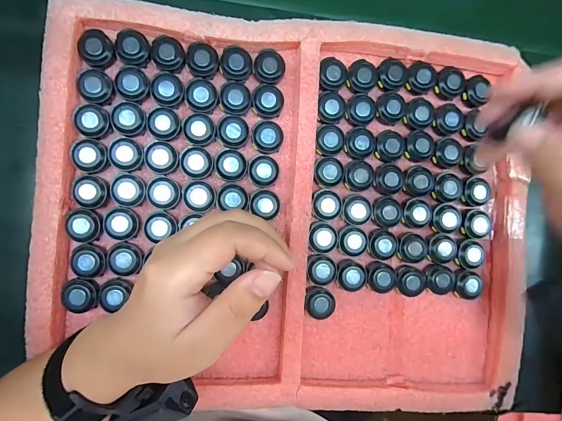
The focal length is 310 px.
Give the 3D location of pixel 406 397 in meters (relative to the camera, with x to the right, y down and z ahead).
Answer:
(0.121, 0.182, 0.298)

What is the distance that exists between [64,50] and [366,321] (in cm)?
37.2

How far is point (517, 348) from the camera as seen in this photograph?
0.31 metres

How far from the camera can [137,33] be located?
0.27 meters

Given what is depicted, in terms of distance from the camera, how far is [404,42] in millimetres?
305

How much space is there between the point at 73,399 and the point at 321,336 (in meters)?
0.21

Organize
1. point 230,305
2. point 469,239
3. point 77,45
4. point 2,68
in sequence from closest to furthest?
point 230,305 → point 77,45 → point 469,239 → point 2,68

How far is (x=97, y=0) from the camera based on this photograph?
26.2 cm

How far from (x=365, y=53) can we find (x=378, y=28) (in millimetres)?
23

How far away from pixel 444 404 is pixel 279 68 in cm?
36.0

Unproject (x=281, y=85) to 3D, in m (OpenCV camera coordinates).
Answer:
(0.000, -0.121, 0.302)

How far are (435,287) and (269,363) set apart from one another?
179 millimetres

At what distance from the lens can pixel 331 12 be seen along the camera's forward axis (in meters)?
1.02

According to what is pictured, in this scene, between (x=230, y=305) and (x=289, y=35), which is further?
(x=289, y=35)

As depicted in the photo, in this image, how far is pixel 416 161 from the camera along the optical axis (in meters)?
0.32

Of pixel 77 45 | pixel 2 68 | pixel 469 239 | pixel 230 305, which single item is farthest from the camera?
pixel 2 68

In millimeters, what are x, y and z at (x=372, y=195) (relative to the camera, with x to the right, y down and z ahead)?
(91, -14, 310)

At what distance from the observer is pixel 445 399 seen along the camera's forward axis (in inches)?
11.97

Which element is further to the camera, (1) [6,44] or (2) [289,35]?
(1) [6,44]

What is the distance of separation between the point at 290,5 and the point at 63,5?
919 mm

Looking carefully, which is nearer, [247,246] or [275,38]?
[247,246]

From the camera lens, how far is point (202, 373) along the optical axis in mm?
281

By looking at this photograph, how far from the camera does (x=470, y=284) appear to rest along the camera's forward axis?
0.31 m
